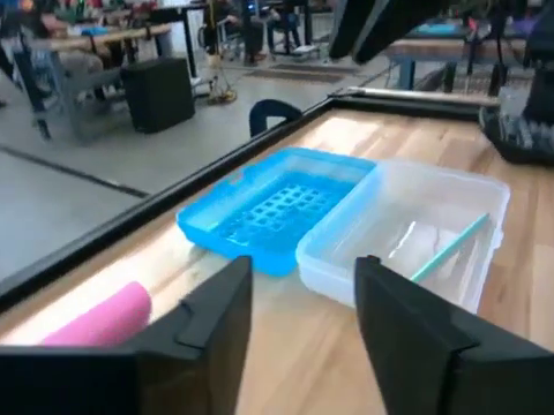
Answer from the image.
Q1. Give the depth of the spot at pixel [380, 360] relative to the camera. In mm, please. Answer in JSON.
A1. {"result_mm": 86}

Q2. Please compute the straight-line distance between the spot at pixel [380, 360] and the spot at pixel [314, 323]. In mm, please. Answer in JSON.
A2. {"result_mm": 205}

Q3. Say the depth of the spot at pixel [519, 331]. In mm, please. Answer in JSON.
A3. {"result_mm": 263}

